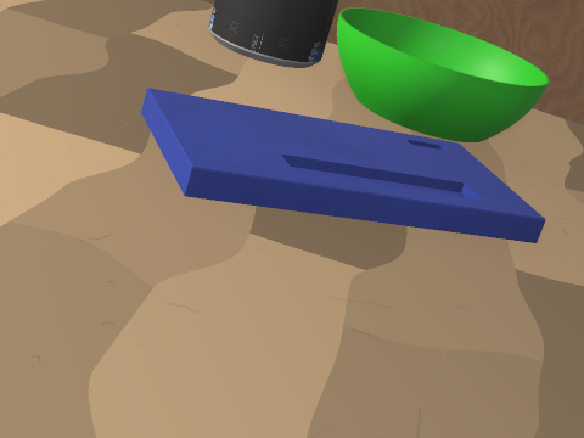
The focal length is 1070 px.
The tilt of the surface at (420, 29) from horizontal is 81 degrees.
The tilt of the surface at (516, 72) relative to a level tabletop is 77 degrees.
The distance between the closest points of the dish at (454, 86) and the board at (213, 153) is 0.027 m.
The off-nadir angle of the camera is 69 degrees.
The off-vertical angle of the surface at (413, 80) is 18 degrees.
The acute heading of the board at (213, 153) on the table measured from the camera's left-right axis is 18 degrees.
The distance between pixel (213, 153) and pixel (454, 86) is 0.166 m.
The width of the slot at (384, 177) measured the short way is 0.017 m.
